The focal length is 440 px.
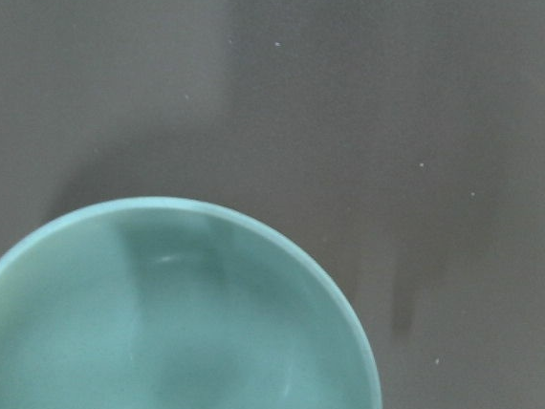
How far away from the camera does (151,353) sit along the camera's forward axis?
0.602 feet

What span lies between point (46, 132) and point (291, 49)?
0.107 meters

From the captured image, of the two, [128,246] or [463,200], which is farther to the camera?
[463,200]

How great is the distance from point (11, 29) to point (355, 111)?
0.473 feet

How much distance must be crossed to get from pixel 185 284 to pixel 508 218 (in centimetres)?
13.5

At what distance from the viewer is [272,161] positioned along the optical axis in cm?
18.2

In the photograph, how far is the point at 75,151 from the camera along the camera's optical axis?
183 millimetres

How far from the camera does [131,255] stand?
0.539ft

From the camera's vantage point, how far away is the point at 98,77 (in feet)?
0.591

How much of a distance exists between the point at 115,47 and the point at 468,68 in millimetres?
143

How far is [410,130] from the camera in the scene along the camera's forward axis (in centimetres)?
18.0

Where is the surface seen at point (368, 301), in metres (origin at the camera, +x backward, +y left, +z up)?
(-0.187, -0.040, -0.041)

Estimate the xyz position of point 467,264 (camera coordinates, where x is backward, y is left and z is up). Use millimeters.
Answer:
(-185, -81, -25)

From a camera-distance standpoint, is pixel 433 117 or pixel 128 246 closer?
pixel 128 246

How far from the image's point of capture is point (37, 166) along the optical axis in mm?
184

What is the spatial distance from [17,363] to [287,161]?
12.3 cm

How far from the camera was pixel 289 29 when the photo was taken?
0.177 meters

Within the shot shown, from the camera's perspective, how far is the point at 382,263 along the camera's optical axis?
0.185 m

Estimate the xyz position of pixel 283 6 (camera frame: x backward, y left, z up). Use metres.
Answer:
(-0.176, -0.004, 0.079)

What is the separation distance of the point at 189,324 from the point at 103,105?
97mm

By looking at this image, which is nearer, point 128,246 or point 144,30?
point 128,246
